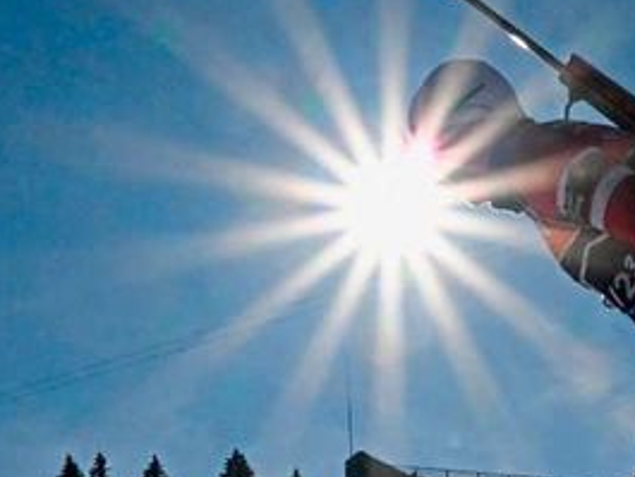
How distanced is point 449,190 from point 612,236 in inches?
26.0

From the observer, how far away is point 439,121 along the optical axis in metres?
5.28

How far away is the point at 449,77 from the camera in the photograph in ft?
17.4

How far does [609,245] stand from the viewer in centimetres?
492

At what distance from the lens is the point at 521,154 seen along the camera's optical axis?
5113 millimetres

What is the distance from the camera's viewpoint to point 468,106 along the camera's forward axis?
5.28 meters

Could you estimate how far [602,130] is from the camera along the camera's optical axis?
5049mm

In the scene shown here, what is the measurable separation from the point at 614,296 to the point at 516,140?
62 centimetres

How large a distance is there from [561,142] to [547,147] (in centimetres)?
5

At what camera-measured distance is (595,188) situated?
15.9ft

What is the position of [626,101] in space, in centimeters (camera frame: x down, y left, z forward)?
(-46, -104, 520)

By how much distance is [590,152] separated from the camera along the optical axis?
4.92 m

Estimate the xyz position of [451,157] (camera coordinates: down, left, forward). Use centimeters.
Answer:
(-28, -46, 528)

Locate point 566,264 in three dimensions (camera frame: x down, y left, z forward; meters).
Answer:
(0.09, -0.84, 5.16)

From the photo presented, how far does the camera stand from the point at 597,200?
15.8ft
